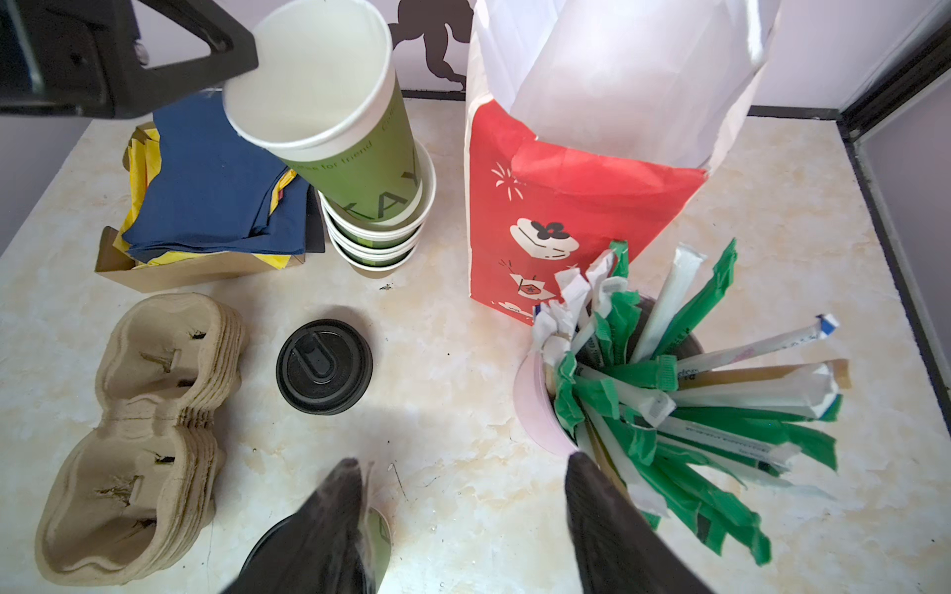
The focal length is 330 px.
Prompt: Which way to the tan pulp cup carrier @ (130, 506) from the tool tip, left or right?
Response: Left.

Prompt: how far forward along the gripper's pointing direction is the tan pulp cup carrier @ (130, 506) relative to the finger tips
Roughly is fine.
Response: 5 in.

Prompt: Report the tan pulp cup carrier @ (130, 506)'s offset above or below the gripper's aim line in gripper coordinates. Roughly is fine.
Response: Down 8 in.

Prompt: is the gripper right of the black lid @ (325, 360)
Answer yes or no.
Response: Yes.

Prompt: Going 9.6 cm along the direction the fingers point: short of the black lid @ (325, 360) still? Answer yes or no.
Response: Yes.

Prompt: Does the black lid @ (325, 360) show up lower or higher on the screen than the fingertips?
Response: Higher.

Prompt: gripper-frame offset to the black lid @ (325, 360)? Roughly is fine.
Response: Left 5 in; down 5 in; forward 8 in.

